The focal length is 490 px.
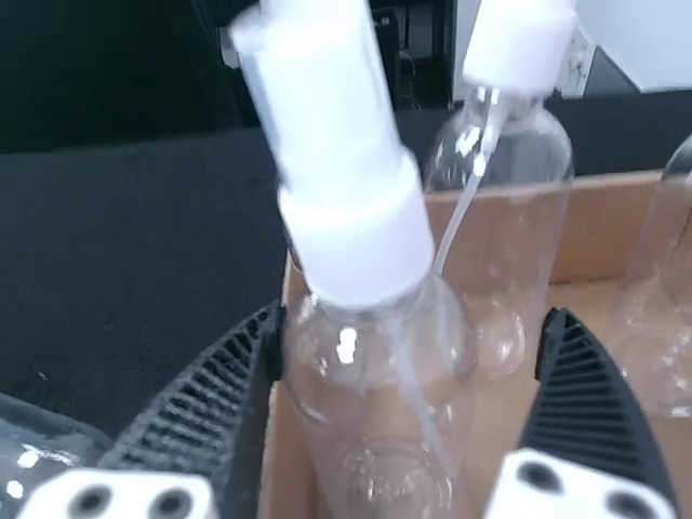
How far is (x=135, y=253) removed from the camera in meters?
0.264

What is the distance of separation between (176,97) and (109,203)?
1.382ft

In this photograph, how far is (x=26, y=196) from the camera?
0.324m

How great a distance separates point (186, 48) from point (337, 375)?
0.622 metres

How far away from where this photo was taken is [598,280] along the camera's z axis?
0.206 meters

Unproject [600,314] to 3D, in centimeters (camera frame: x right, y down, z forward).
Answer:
(10.2, 2.3, 19.4)

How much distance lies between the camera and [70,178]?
33.1 centimetres

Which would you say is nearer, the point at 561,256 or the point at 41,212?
the point at 561,256

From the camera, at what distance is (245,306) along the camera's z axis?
0.225 m

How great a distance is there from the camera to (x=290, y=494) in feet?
0.444

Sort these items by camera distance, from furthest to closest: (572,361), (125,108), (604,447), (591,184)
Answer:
(125,108) > (591,184) > (572,361) > (604,447)

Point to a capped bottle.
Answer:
(374, 357)

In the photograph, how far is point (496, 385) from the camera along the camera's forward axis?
0.584 ft

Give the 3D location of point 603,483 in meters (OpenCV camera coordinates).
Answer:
(0.039, 0.034, 0.072)

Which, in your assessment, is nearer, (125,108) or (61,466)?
(61,466)

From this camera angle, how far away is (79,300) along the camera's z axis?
244mm

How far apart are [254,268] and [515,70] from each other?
16.0 cm

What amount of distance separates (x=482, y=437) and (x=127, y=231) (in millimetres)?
217
